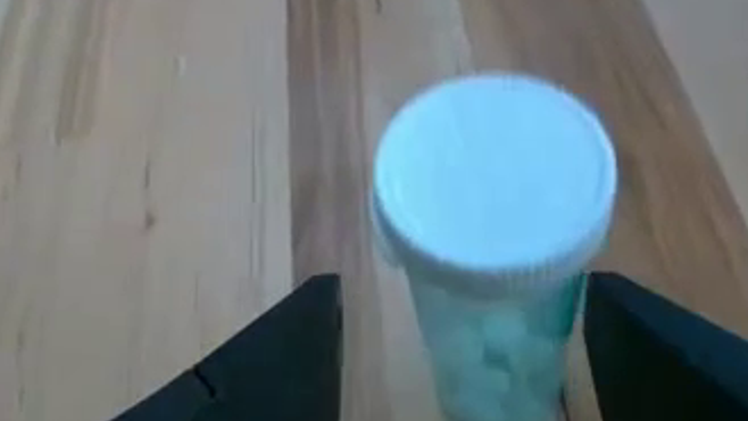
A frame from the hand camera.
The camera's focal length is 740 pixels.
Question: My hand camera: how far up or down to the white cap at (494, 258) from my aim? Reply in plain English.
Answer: In the gripper's frame, the white cap at (494, 258)'s up/down displacement from the approach line is 2.3 cm up.

